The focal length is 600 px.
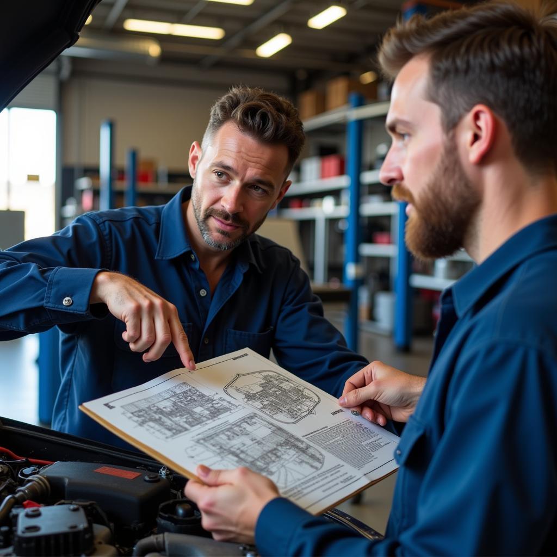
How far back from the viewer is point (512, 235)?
750mm

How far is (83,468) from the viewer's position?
3.09 feet

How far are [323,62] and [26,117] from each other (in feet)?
16.8

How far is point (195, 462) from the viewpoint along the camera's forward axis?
81 centimetres

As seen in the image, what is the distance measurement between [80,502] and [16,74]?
824 millimetres

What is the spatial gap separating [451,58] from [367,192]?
23.0 ft

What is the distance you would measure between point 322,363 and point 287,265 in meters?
0.31

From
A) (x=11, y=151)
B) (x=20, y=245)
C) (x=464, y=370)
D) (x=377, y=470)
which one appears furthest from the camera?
(x=11, y=151)

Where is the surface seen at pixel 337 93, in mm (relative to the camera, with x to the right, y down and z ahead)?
(760, -2386, 7738)

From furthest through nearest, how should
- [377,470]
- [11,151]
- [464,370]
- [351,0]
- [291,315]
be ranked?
1. [11,151]
2. [351,0]
3. [291,315]
4. [377,470]
5. [464,370]

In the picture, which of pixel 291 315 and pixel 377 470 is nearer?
pixel 377 470

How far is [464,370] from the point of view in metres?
0.66

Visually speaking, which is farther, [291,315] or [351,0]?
[351,0]

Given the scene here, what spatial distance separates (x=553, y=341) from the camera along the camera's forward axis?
62 centimetres

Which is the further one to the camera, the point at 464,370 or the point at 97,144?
the point at 97,144

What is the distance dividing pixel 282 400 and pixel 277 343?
0.50m

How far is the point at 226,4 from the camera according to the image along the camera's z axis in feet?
27.3

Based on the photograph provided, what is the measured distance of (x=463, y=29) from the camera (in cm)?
82

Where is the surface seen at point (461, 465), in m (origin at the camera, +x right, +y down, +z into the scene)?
(0.19, 0.20, 0.63)

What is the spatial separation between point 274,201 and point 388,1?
759 cm

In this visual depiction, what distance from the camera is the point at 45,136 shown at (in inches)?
399

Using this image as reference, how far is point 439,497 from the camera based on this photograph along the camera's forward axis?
25.1 inches

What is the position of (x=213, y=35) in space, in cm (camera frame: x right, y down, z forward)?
(-96, -359, 886)
